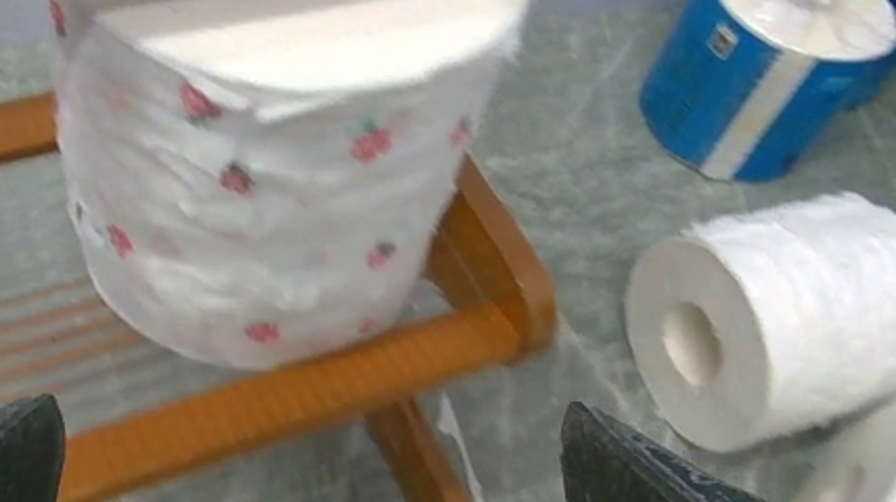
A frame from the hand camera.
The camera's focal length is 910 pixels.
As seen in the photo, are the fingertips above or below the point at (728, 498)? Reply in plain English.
In the photo, the fingertips are above the point at (728, 498).

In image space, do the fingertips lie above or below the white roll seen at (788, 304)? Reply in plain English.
In the frame, the fingertips are below the white roll seen at (788, 304).

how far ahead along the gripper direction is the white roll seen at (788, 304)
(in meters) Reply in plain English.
The white roll seen at (788, 304) is 0.168 m ahead.

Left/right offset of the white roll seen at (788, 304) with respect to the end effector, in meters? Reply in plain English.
0.194 m to the right, more or less.

